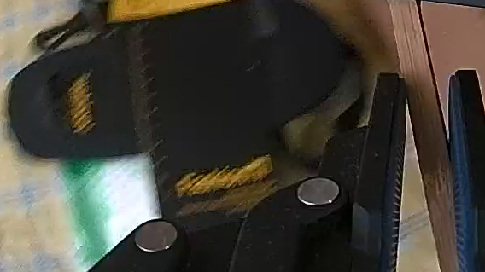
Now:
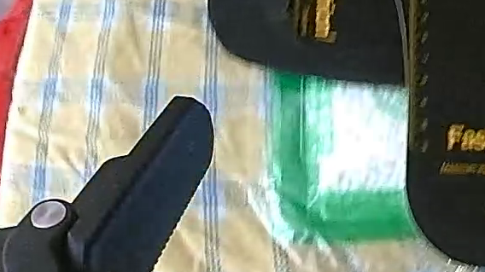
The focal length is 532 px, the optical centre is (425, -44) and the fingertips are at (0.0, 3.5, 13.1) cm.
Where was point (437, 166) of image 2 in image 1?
[176, 211]
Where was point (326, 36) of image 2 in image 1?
[85, 128]
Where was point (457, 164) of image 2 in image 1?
[189, 208]
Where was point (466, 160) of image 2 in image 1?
[196, 203]
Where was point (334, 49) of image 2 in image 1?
[96, 136]
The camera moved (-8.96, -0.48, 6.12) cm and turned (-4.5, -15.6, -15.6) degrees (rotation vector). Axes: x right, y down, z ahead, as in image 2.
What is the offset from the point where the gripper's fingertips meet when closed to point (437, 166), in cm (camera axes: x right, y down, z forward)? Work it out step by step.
In image 1: (176, 211)
Lens distortion: too large to triangulate
Estimated depth ≈ 20.0 cm
Right of the camera ≈ 0.5 cm
Down from the camera ≈ 8.4 cm
Offset = (right, down, depth) - fingertips = (0.5, 8.4, 20.0) - (0.0, 3.5, 13.1) = (0.5, 4.9, 6.9) cm
Would closing now pinch that exact spot? no
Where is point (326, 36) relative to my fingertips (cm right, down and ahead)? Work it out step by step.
In image 1: (85, 128)
Lens distortion: too large to triangulate
Estimated depth ≈ 22.8 cm
Right of the camera = (x - centre x) × depth / focal length = (326 - 425) × 22.8 / 532 = -4.2 cm
Down from the camera = (y - centre y) × depth / focal length = (36 - (-44)) × 22.8 / 532 = 3.4 cm
Offset = (right, down, depth) - fingertips = (-4.2, 3.4, 22.8) - (0.0, 3.5, 13.1) = (-4.2, -0.1, 9.7) cm
Would closing now pinch that exact spot? no
